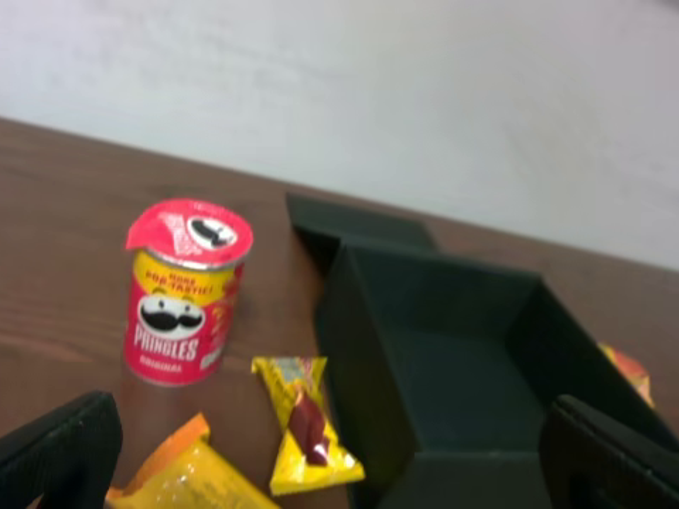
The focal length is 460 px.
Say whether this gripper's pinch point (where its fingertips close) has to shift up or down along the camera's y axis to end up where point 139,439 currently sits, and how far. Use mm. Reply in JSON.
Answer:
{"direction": "down", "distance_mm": 72}

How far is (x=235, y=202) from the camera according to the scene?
528 millimetres

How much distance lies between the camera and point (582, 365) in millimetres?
363

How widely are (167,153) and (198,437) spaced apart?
0.443 m

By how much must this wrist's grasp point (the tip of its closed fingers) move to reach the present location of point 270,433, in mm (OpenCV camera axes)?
(-41, 81, 197)

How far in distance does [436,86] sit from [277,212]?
0.272 m

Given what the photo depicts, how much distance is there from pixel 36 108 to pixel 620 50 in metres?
0.756

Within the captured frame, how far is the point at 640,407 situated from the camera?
0.314 metres

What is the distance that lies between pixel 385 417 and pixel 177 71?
480 millimetres

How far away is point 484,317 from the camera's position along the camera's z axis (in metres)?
0.424

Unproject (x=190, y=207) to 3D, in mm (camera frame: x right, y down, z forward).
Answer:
(-95, -30, 290)

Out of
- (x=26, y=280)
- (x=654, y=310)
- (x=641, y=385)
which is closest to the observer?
(x=26, y=280)

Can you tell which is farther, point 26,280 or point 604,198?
point 604,198

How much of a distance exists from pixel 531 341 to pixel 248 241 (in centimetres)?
28.0

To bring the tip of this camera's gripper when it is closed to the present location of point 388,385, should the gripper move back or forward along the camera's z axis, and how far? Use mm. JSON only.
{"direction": "forward", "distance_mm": 156}

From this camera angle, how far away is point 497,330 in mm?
439

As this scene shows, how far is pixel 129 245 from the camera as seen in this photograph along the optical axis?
24.6cm

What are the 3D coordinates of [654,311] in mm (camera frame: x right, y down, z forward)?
(463, 84, 682)

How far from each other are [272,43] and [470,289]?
0.373 m

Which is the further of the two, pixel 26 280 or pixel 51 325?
pixel 26 280

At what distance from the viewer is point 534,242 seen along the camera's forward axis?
2.475 feet

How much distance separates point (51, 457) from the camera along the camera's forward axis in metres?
0.072

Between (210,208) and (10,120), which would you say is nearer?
(210,208)

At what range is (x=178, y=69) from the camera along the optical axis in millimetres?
543

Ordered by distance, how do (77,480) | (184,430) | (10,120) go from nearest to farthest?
1. (77,480)
2. (184,430)
3. (10,120)

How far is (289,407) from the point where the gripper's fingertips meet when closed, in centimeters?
19.9

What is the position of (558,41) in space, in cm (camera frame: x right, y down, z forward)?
(28.5, -27.8, 60.4)
